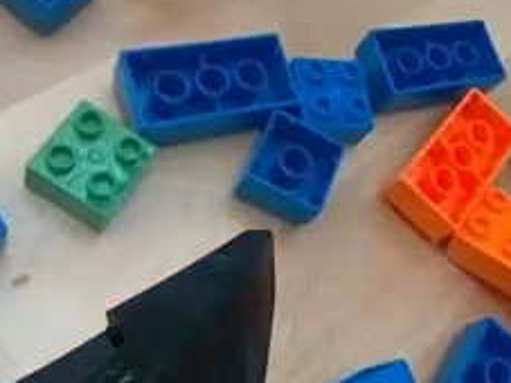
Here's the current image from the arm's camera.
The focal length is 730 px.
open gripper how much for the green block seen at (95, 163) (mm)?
32 mm wide.
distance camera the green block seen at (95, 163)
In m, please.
It's roughly 0.253 m from the lens.
